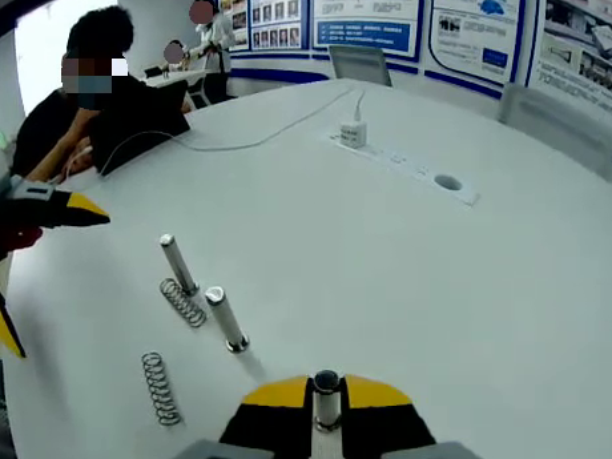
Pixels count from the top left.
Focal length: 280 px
Please determine whether the spot at pixel (433,48) is closer to the camera than the spot at pixel (325,95). Answer yes or no.
no

How much distance separates the camera from the spot at pixel (329,453)? A rough figure will do.
roughly 12cm

Which object has the greater depth, the spot at pixel (398,39) or the spot at pixel (351,240)?
the spot at pixel (398,39)

Range to the spot at pixel (458,293)? A rough figure will do.
roughly 21cm

What depth does the camera see the spot at pixel (322,260) at? A rough figure will do.
roughly 25cm

